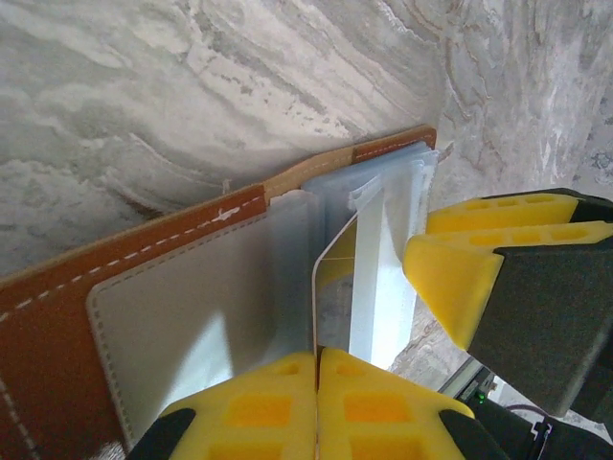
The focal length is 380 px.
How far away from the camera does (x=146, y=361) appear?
0.07 meters

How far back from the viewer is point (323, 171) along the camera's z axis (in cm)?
10.7

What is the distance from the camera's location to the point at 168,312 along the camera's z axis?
72mm

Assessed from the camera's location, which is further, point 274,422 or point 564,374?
point 564,374

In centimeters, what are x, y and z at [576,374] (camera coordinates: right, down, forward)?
(7.8, 4.2, 10.9)

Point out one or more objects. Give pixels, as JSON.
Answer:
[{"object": "credit card", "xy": [315, 287]}]

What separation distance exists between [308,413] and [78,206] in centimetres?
5.4

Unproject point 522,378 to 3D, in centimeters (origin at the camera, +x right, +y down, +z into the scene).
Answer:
(6.6, 4.6, 11.7)

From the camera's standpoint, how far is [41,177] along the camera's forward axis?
0.202ft

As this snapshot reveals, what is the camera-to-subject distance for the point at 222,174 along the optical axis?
3.47 inches

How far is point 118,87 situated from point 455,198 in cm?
18.0

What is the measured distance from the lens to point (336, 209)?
0.301ft

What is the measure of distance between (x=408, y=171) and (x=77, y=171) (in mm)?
94

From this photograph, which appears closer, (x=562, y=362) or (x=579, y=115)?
(x=562, y=362)

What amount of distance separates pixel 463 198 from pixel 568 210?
7.4cm

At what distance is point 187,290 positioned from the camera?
7.4cm

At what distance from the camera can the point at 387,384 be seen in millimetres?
71

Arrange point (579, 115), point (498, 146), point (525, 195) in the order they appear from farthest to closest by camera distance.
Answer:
1. point (579, 115)
2. point (498, 146)
3. point (525, 195)
